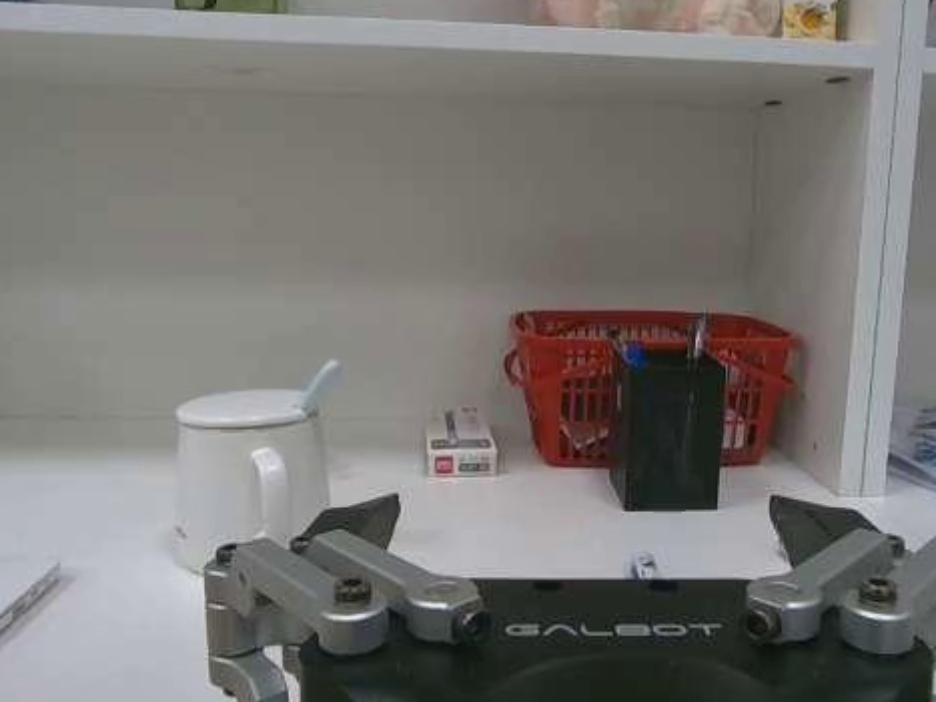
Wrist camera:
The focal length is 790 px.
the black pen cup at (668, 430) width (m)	0.077
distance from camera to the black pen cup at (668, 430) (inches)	22.3
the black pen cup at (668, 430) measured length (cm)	13.3
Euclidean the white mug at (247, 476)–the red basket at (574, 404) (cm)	28.4
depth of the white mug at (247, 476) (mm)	442
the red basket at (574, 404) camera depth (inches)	25.6
